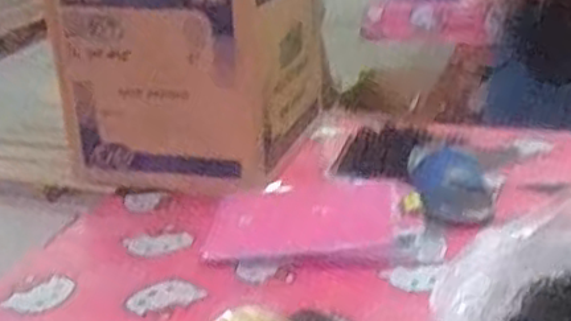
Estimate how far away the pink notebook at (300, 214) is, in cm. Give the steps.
Edges: (208, 228), (423, 225)
Physical size ≈ 25.5 cm
Size in the image = √((423 − 208)² + (228 − 225)²) = 215 px
Focal length ≈ 850 px
Depth = focal length × physical size / size in the image = 850 × 25.5 / 215 = 100.8 cm
